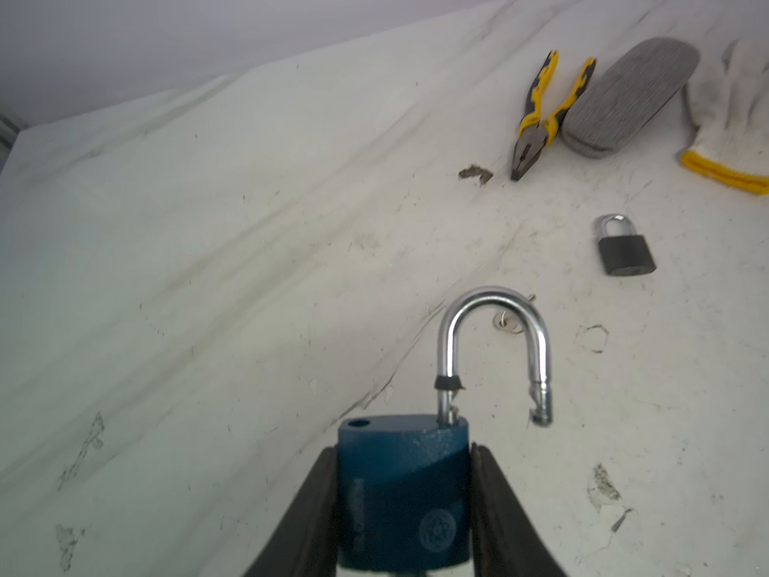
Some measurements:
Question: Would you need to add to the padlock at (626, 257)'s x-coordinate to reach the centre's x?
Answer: no

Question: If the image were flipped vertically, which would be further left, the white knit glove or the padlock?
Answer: the padlock

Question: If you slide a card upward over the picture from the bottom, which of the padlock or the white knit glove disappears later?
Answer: the white knit glove

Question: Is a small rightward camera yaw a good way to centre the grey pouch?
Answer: yes

